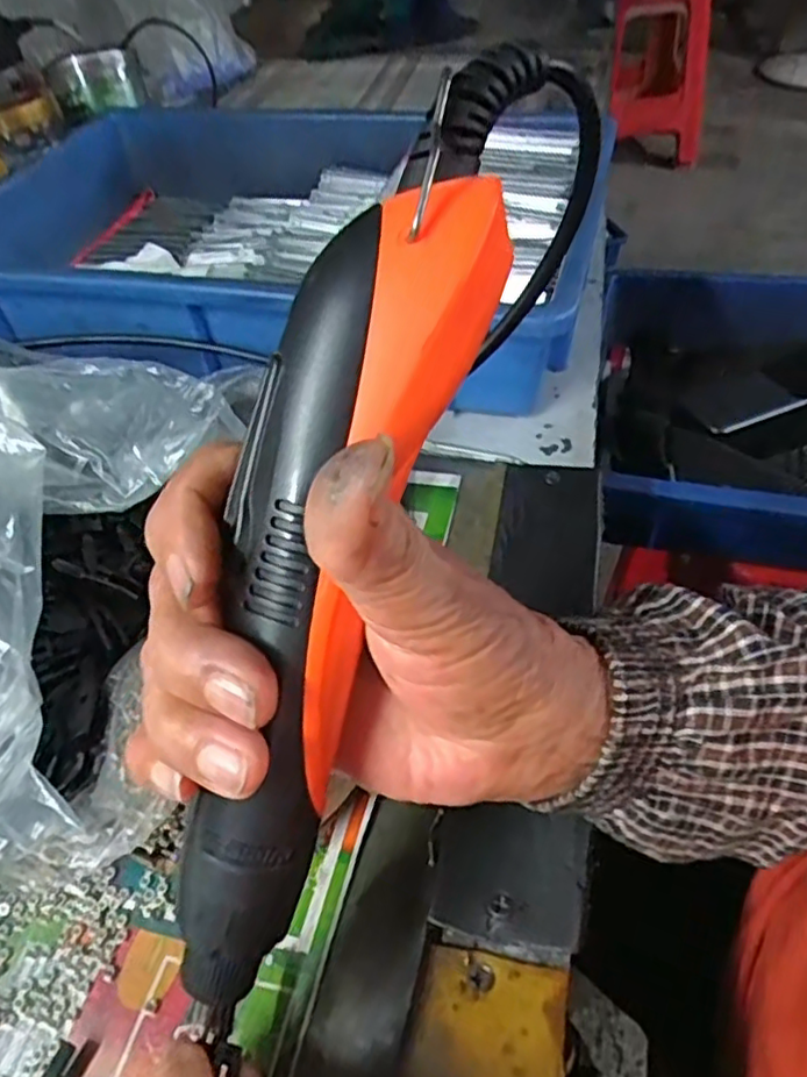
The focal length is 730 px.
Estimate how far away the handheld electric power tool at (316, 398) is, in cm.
17.1
